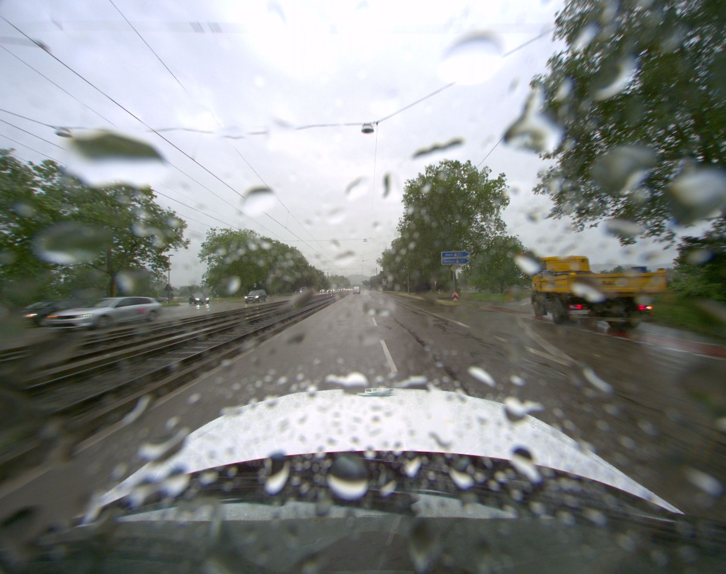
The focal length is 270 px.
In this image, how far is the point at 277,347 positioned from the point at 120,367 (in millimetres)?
3314

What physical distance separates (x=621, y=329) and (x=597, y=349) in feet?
15.3

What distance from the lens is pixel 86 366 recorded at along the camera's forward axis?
5.94 m

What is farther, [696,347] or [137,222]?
[137,222]

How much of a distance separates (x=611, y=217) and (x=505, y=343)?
65.9 ft

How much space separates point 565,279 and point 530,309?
27.7 ft

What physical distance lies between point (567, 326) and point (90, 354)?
599 inches

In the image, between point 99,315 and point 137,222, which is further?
point 137,222

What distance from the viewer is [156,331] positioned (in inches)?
442

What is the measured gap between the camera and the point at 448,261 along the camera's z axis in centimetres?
2451

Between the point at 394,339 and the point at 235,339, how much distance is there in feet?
18.1

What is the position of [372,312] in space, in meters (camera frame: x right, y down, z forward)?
(0.29, 1.63, 16.84)

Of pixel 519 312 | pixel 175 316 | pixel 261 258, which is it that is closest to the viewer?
pixel 519 312

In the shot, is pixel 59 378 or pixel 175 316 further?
pixel 175 316

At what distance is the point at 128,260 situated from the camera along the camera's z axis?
103 feet

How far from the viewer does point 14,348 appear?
8.38 m

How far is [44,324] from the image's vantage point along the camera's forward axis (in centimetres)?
1472

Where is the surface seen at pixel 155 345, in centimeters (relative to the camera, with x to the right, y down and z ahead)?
(-624, 174, 796)

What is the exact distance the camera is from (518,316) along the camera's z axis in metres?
13.7

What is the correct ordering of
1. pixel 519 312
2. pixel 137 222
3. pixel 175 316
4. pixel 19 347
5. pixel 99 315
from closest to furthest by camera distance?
pixel 19 347 < pixel 99 315 < pixel 519 312 < pixel 175 316 < pixel 137 222

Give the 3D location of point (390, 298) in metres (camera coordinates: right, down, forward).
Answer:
(3.00, 1.77, 36.73)

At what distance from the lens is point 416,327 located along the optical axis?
33.5 feet

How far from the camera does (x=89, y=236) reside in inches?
795
